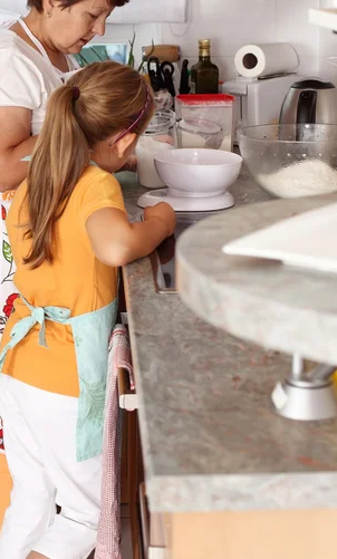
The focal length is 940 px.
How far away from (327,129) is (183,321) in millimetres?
945

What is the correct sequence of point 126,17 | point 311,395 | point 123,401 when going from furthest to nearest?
point 126,17, point 123,401, point 311,395

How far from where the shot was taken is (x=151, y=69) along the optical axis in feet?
9.93

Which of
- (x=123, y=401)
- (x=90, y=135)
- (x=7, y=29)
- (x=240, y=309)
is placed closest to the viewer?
(x=240, y=309)

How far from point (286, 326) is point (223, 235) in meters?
0.23

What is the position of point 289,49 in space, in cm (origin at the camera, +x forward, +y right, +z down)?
(303, 39, -74)

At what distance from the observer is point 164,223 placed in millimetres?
1792

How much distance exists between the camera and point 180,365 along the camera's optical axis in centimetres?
119

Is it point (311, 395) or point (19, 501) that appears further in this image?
point (19, 501)

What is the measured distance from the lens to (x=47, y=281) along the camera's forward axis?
1.76 metres

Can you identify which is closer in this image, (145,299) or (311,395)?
(311,395)

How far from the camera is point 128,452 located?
7.53 ft

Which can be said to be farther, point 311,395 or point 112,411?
point 112,411

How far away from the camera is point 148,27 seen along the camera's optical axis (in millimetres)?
3134

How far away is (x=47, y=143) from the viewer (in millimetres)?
1696

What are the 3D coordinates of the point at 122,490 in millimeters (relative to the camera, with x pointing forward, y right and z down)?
(2581, -126, 575)

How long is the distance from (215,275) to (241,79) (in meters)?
2.16

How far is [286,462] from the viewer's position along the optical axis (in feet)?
3.10

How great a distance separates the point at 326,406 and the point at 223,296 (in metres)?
0.26

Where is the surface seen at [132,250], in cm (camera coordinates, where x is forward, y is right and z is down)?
(164, -6, -5)

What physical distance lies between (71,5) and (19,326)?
2.39 ft

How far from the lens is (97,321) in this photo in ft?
5.85

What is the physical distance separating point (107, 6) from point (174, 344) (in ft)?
3.53
